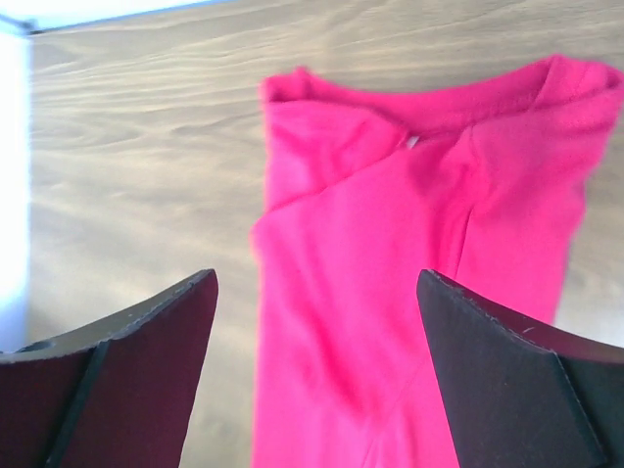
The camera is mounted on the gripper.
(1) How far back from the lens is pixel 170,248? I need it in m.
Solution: 0.419 m
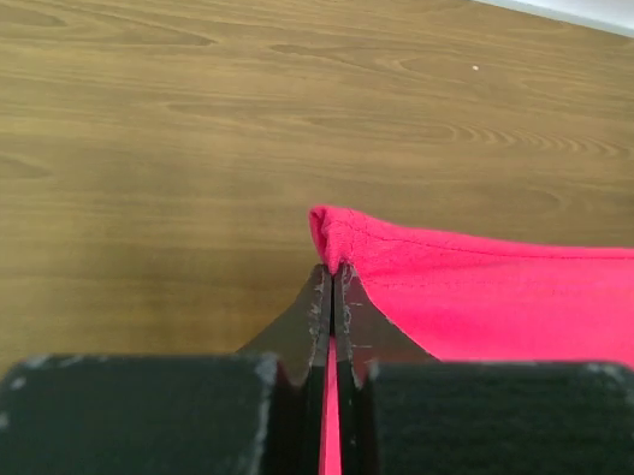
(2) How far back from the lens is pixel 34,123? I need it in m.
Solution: 0.366 m
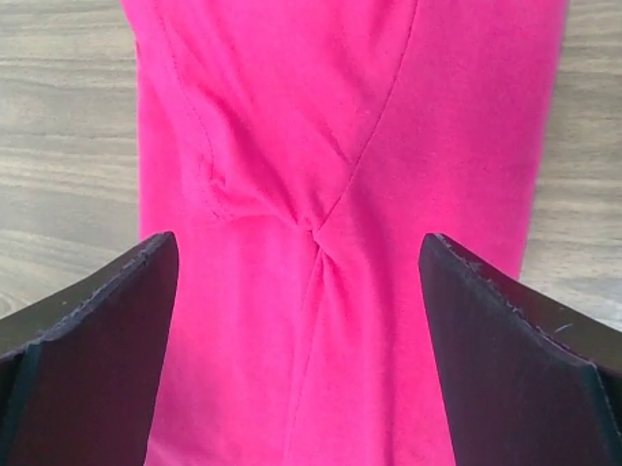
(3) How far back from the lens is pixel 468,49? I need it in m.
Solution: 0.222 m
